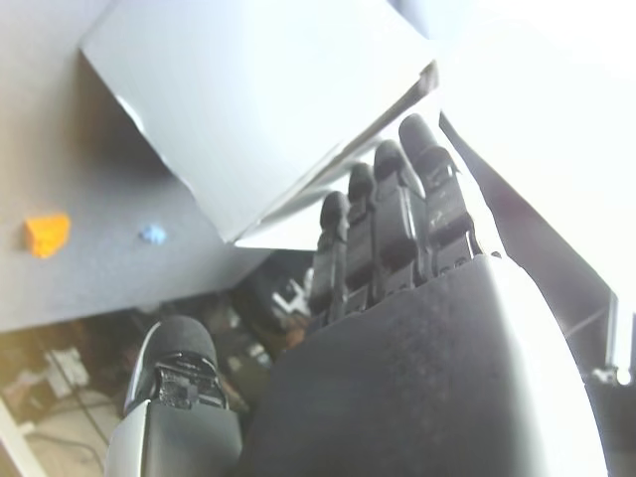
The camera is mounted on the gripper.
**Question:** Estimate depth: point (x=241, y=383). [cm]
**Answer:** 231.6

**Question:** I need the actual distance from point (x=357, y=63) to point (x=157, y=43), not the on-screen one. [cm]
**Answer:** 12.2

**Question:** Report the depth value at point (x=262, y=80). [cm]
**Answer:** 17.3

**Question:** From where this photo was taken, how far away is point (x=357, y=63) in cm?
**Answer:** 16.3

